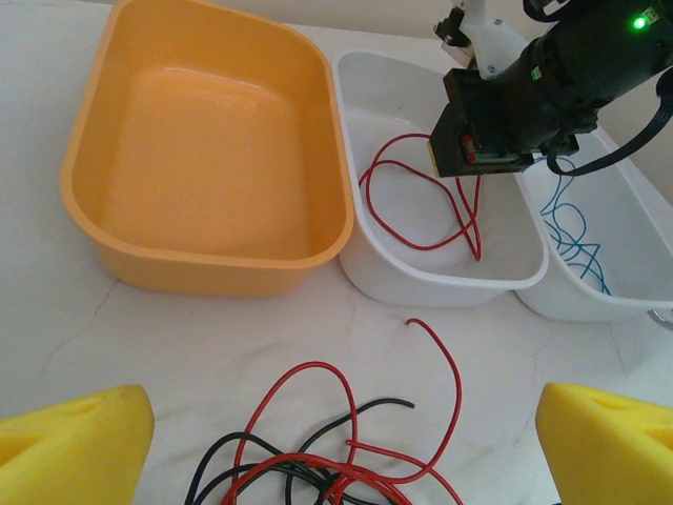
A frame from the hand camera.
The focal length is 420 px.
- Does pixel (373,29) lie farther from the camera than pixel (445,279)? Answer yes or no.
- yes
- How far is it from pixel (373,29) over to pixel (521,216)? Measure in centimetres.
- ~35.6 centimetres
- Find the distance between pixel (483,194) and the camera. Measure in centimetres.
- ~38.7 centimetres
- Which is nearest the camera out of pixel (481,344) and pixel (230,358)?
- pixel (230,358)
- Pixel (445,279) and pixel (102,418): distance? Measure in centimetres.
- ~21.9 centimetres
- please estimate depth for pixel (102,418)
Measure in centimetres.
- ~7.7 centimetres
- What's the depth of pixel (521,216) in this frame? Measure in centimetres.
- ~34.3 centimetres
- how far pixel (483,194) from pixel (230,358)
Measure in centimetres.
- ~27.0 centimetres
